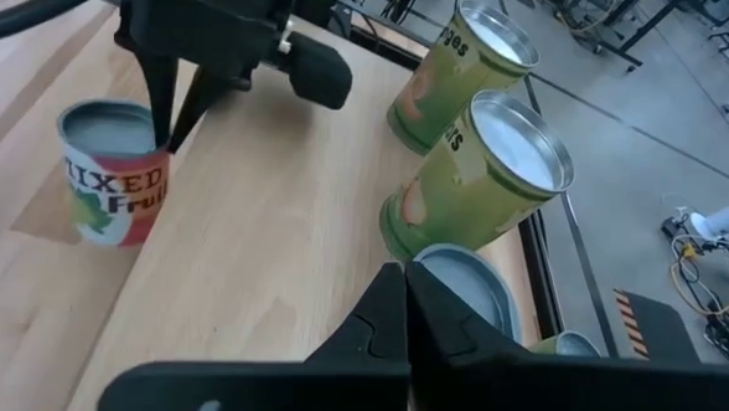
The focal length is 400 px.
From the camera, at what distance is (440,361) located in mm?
67

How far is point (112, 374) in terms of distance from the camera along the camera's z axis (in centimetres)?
15.9

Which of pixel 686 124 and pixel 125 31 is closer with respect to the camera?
pixel 125 31

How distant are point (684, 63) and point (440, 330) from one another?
726.8 cm

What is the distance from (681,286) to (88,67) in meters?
3.316

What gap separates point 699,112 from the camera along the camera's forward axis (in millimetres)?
4996

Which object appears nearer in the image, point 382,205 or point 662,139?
point 382,205

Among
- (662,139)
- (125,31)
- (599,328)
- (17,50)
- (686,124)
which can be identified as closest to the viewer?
(125,31)

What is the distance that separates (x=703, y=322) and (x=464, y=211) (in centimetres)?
317.1

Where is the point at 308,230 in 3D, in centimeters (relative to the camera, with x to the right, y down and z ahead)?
(-3.4, 1.5, 24.0)

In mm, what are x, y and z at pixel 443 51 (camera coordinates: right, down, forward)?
(54, -105, 279)

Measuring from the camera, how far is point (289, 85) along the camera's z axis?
304mm

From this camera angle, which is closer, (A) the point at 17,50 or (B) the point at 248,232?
(B) the point at 248,232

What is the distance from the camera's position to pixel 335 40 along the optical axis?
36.2cm

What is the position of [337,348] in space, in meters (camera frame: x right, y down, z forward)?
(-0.004, 0.022, 0.062)

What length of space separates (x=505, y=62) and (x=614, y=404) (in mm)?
259

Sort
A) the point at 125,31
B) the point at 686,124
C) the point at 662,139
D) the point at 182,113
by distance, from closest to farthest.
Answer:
the point at 125,31, the point at 182,113, the point at 662,139, the point at 686,124

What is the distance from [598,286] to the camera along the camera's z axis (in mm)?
2225

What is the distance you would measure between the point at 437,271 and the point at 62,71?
42.3cm

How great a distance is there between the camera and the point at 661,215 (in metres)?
3.093

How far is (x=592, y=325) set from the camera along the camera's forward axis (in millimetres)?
2001

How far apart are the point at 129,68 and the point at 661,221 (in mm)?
3619

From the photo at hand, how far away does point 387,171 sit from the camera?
0.980ft
